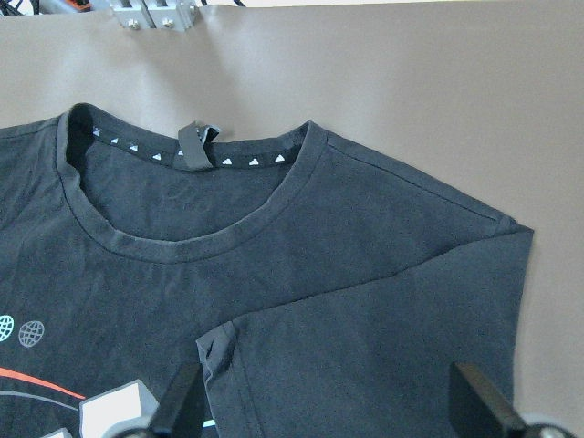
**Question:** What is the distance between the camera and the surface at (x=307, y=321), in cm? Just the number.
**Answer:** 25.9

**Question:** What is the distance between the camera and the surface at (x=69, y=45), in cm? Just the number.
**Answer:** 39.7

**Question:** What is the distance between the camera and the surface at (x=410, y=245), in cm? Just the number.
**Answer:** 27.4

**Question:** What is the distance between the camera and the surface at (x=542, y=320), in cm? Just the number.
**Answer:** 24.9

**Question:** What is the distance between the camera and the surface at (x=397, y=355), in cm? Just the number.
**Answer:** 24.4

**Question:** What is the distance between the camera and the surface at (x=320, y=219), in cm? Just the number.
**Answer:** 28.9

